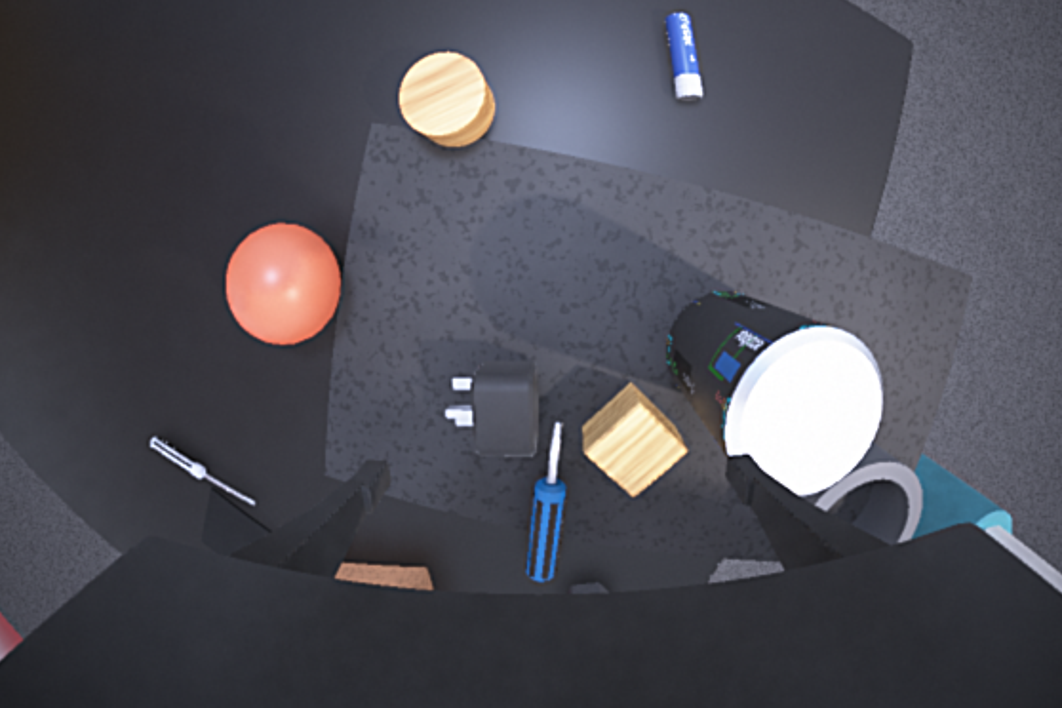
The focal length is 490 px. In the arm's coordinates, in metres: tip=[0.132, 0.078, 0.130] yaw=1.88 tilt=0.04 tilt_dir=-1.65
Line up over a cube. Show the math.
Cube: at (632, 440)
Where the gripper would land: (565, 349)
Gap right in the picture ≈ 0.035 m
Gap up in the picture ≈ -0.039 m
Picture right, in the arm's axes = (cos(yaw), sin(yaw)) = (cos(1.88), sin(1.88)) = (-0.304, 0.953)
Picture up, in the arm's axes = (-sin(yaw), cos(yaw)) = (-0.953, -0.304)
Move = gap right × picture right + gap up × picture up = 0.035 × (-0.304, 0.953) + (-0.039) × (-0.953, -0.304) = (0.027, 0.045) m
New position = tip + move = (0.132, 0.078) + (0.027, 0.045) = (0.159, 0.123) m
Length of the move = √(0.027² + 0.045²) = 0.052 m
Lined up already (within 0.02 m)? 0.052 ≥ 0.02, so no
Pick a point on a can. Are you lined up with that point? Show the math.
Can: at (777, 387)
Where the gripper would land: (565, 349)
Gap right in the picture ≈ 0.073 m
Gap up in the picture ≈ 0.014 m, ignoring height (the point only appears below the landing spot because of the viewpoint)
Picture right, in the arm's axes = (cos(yaw), sin(yaw)) = (cos(1.88), sin(1.88)) = (-0.304, 0.953)
Picture up, in the arm's axes = (-sin(yaw), cos(yaw)) = (-0.953, -0.304)
Move = gap right × picture right + gap up × picture up = 0.073 × (-0.304, 0.953) + 0.014 × (-0.953, -0.304) = (-0.036, 0.065) m
New position = tip + move = (0.132, 0.078) + (-0.036, 0.065) = (0.096, 0.143) m
Length of the move = √((-0.036)² + 0.065²) = 0.074 m
Lined up (within 0.02 m)? 0.074 ≥ 0.02, so no
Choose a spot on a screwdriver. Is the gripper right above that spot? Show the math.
Screwdriver: at (547, 518)
Where the gripper would land: (565, 349)
Gap right in the picture ≈ -0.012 m
Gap up in the picture ≈ -0.099 m
Picture right, in the arm's axes = (cos(yaw), sin(yaw)) = (cos(1.88), sin(1.88)) = (-0.304, 0.953)
Picture up, in the arm's axes = (-sin(yaw), cos(yaw)) = (-0.953, -0.304)
Move = gap right × picture right + gap up × picture up = -0.012 × (-0.304, 0.953) + (-0.099) × (-0.953, -0.304) = (0.098, 0.019) m
New position = tip + move = (0.132, 0.078) + (0.098, 0.019) = (0.230, 0.097) m
Length of the move = √(0.098² + 0.019²) = 0.100 m
Lined up (within 0.02 m)? 0.100 ≥ 0.02, so no
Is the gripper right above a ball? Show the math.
Ball: at (282, 284)
Where the gripper would land: (565, 349)
Gap right in the picture ≈ -0.137 m
Gap up in the picture ≈ 0.046 m
Picture right, in the arm's axes = (cos(yaw), sin(yaw)) = (cos(1.88), sin(1.88)) = (-0.304, 0.953)
Picture up, in the arm's axes = (-sin(yaw), cos(yaw)) = (-0.953, -0.304)
Move = gap right × picture right + gap up × picture up = -0.137 × (-0.304, 0.953) + 0.046 × (-0.953, -0.304) = (-0.002, -0.145) m
New position = tip + move = (0.132, 0.078) + (-0.002, -0.145) = (0.130, -0.067) m
Length of the move = √((-0.002)² + (-0.145)²) = 0.145 m
Lined up (within 0.02 m)? 0.145 ≥ 0.02, so no
